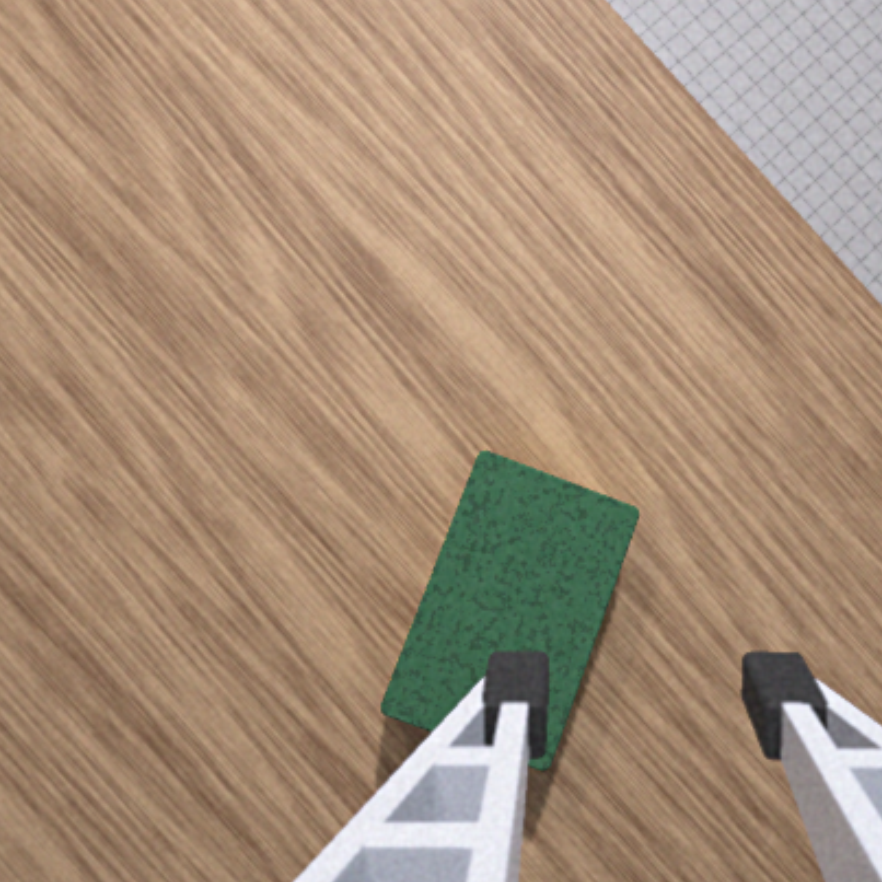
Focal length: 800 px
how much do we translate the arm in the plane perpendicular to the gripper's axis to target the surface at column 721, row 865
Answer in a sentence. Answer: In the plane normal to the approach direction, the tool must move to align with the surface at column 721, row 865 by 56 mm right and 208 mm down.
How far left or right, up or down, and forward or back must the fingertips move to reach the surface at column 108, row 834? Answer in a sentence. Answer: Using the gripper's own axes, the move from the fingertips to the surface at column 108, row 834 is 205 mm left, 178 mm down and 194 mm forward.
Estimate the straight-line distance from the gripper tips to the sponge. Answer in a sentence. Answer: Measured at the fingertips, my distance to the sponge is 215 mm.
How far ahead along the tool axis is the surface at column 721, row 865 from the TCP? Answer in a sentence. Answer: Along the gripper's pointing direction, the surface at column 721, row 865 lies ahead of the fingertips by 219 mm.
